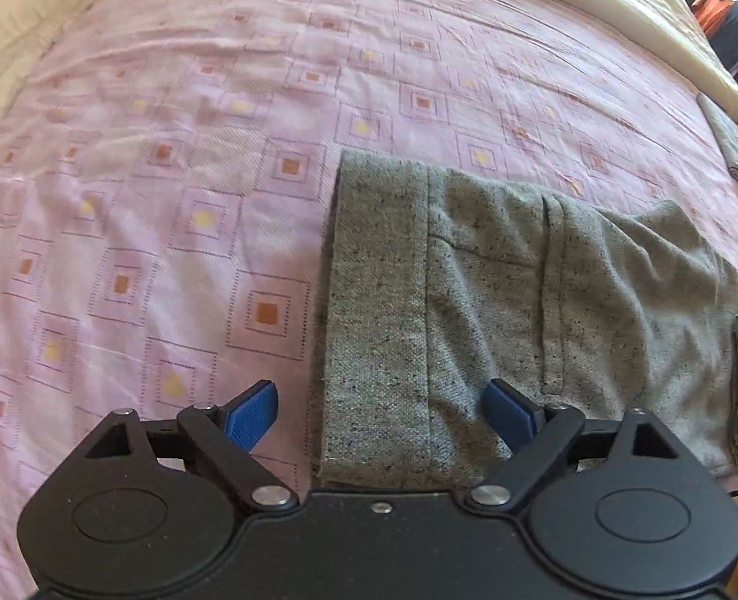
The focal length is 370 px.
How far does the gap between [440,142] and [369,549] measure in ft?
0.769

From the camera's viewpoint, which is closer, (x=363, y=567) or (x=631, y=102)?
(x=363, y=567)

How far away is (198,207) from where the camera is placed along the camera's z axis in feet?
0.593

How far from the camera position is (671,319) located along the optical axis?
0.645 feet

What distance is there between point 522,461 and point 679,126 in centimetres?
60.2

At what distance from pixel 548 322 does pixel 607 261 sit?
1.94 inches

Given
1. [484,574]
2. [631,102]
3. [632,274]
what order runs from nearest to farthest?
[484,574]
[632,274]
[631,102]

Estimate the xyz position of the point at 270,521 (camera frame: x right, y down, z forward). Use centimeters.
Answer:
(-1.7, 3.8, 5.5)

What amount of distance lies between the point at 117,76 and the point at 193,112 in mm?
105

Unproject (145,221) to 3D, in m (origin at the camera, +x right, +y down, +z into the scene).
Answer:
(-0.121, -0.042, 0.173)

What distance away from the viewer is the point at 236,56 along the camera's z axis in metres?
0.226

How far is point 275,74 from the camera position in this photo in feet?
0.735

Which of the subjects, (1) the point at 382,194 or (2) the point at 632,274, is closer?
(1) the point at 382,194

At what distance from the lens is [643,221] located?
23.2 centimetres

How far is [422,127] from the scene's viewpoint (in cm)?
23.0

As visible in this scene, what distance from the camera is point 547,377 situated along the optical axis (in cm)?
16.0

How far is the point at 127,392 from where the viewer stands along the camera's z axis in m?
0.144

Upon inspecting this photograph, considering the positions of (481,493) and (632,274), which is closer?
(481,493)

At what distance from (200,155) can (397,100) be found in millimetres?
139

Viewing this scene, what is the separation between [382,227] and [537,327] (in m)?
0.090

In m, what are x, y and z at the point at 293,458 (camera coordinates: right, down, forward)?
(-0.034, 0.069, 0.150)

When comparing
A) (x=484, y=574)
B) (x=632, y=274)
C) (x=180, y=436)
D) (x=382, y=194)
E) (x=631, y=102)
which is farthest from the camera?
(x=631, y=102)

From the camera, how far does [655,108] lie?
35.7cm
